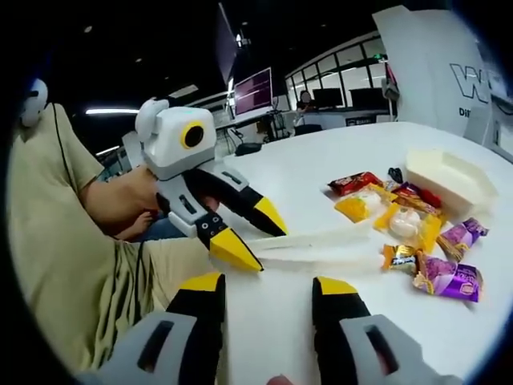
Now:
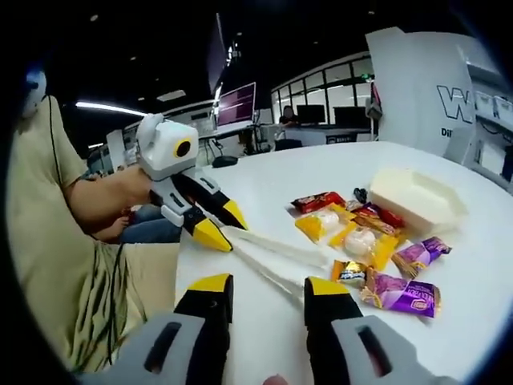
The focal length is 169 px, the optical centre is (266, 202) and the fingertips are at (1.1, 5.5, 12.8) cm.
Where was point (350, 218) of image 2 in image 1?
[392, 199]
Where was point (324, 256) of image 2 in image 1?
[372, 240]
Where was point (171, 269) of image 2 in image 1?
[202, 264]
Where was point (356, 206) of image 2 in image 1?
[395, 186]
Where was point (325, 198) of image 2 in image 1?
[362, 178]
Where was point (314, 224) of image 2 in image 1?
[356, 206]
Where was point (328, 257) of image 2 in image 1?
[376, 242]
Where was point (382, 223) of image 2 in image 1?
[424, 203]
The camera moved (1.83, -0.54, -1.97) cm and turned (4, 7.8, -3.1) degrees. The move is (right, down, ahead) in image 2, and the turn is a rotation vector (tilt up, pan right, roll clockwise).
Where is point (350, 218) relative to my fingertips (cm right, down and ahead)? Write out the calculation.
In image 1: (392, 199)
Lens distortion: too large to triangulate
Estimated depth: about 20.5 cm
Right of the camera: about 11.2 cm
Down from the camera: about 2.2 cm
Offset = (right, down, depth) - fingertips = (11.2, 2.2, 20.5) - (1.1, 5.5, 12.8) = (10.1, -3.3, 7.7) cm
Between the fingers? no
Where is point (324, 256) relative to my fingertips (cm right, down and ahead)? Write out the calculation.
In image 1: (372, 240)
Lens distortion: too large to triangulate
Estimated depth: about 17.0 cm
Right of the camera: about 6.3 cm
Down from the camera: about 5.9 cm
Offset = (right, down, depth) - fingertips = (6.3, 5.9, 17.0) - (1.1, 5.5, 12.8) = (5.2, 0.4, 4.2) cm
Between the fingers? no
